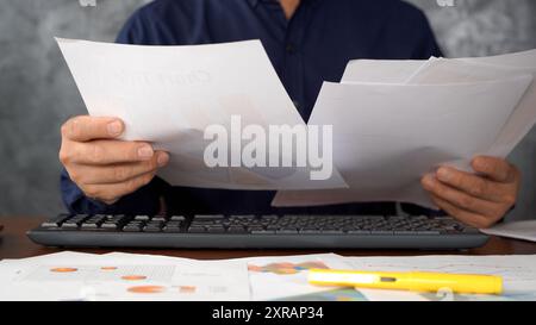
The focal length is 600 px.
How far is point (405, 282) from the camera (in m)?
0.405
